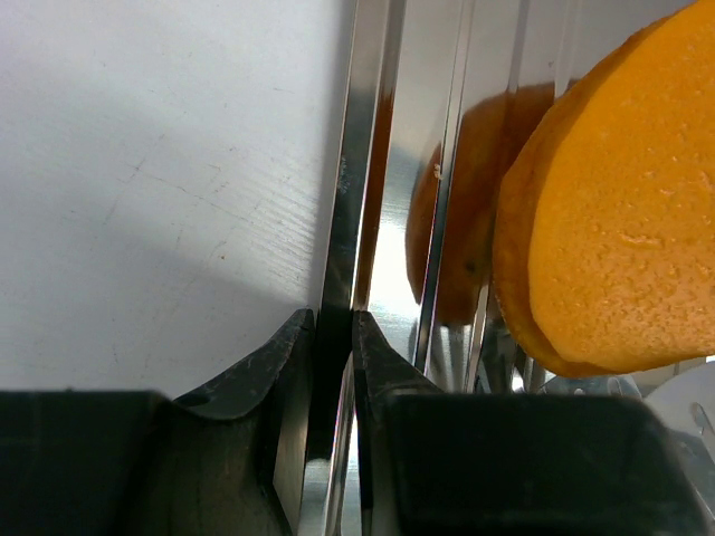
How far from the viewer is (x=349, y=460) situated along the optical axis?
0.16m

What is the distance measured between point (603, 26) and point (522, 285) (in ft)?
0.36

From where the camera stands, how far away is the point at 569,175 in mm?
121

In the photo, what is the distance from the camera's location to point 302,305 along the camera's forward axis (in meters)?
0.15

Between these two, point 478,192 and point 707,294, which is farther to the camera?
point 478,192

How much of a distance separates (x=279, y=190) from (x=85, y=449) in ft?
0.38

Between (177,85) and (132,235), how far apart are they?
0.153 feet

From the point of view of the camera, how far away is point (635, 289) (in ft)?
0.40

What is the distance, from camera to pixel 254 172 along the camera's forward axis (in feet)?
0.45

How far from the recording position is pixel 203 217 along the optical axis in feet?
0.45

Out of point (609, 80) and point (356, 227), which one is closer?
point (609, 80)

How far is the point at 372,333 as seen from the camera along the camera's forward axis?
11.9 centimetres

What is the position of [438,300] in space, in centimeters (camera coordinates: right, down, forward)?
(3.2, 1.0, 15.9)

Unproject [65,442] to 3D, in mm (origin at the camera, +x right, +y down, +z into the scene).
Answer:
(-21, 12, 32)

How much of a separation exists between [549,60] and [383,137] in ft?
0.23

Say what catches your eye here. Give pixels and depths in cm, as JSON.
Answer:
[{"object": "tray", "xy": [369, 168], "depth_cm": 14.7}]

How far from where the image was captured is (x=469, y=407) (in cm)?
3.3

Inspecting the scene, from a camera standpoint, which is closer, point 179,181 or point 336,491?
point 179,181
